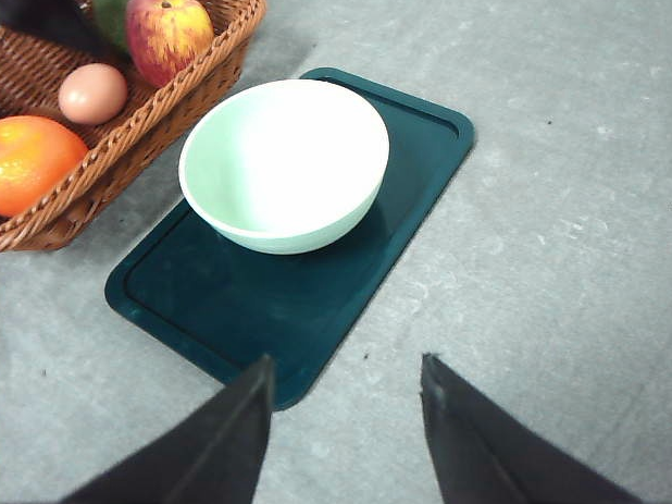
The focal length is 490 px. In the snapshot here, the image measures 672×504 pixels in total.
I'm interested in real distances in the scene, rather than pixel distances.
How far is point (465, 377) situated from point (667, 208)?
0.189m

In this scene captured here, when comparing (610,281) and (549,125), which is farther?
(549,125)

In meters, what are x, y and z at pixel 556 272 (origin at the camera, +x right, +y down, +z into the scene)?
(0.144, 0.014, 0.320)

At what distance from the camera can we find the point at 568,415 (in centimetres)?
27.4

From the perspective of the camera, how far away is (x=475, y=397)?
99 millimetres

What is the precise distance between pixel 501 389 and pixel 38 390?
0.285 metres

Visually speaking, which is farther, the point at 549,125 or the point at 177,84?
the point at 549,125

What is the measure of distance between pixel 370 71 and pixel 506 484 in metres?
0.416

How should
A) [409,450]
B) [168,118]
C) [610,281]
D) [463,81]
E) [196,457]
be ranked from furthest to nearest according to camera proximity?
[463,81]
[168,118]
[610,281]
[409,450]
[196,457]

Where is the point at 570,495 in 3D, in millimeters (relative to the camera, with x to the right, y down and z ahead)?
(32, 34, 67)

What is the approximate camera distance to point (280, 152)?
0.363 meters

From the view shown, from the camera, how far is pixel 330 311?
1.041 feet

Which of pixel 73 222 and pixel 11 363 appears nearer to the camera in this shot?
pixel 11 363

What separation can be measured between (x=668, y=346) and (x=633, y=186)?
120 mm

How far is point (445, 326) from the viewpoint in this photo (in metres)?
0.309

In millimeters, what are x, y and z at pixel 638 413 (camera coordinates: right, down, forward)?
(168, 89, 271)

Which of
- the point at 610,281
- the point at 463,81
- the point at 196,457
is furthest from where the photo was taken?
the point at 463,81

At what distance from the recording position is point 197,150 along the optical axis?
1.059 feet

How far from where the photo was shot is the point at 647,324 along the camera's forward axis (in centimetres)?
29.6

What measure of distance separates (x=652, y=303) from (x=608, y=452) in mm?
100

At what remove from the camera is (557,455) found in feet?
0.255

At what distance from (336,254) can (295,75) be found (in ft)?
0.643

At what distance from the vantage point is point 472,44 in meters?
0.444
